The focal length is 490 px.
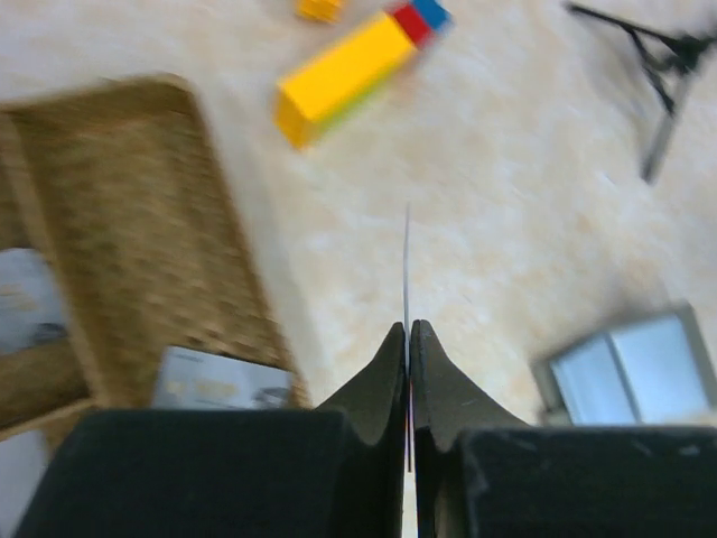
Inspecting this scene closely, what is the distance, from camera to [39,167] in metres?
0.32

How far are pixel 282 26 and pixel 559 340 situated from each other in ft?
1.15

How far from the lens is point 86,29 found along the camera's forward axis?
0.36 metres

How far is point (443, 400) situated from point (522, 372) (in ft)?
1.17

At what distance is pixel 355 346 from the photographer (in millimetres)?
379

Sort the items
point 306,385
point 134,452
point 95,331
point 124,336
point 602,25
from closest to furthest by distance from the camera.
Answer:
point 134,452
point 95,331
point 124,336
point 306,385
point 602,25

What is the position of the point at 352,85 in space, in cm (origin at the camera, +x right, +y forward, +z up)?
(-0.3, 32.7, 12.3)

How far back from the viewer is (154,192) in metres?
0.35

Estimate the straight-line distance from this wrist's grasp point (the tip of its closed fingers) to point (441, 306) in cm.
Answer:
25.5

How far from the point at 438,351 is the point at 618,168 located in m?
0.43

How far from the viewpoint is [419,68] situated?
41.0cm

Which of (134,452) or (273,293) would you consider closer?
(134,452)

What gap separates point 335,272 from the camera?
0.38 m

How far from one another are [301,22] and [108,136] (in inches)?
6.63

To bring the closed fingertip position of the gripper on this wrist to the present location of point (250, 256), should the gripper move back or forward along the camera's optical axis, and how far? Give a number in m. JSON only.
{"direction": "forward", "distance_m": 0.164}

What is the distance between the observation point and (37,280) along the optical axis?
29.0cm

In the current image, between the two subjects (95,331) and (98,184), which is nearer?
(95,331)

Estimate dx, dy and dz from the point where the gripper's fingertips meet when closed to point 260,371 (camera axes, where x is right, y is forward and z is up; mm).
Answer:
(-86, 207, -54)

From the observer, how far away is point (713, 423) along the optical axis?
1.487ft

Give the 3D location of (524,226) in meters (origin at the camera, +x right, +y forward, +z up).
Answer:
(0.149, 0.420, 0.038)

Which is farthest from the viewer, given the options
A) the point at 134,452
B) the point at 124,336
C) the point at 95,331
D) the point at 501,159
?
the point at 501,159

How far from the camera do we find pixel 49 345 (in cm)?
33.4

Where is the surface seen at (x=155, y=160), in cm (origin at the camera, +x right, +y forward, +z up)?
(-14.1, 35.6, 7.6)

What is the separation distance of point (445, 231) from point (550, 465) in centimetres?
38.0

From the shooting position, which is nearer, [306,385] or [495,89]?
[306,385]

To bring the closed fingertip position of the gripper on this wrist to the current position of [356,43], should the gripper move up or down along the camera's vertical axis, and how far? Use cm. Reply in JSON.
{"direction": "up", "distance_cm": 17.3}

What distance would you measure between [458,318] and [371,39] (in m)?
0.22
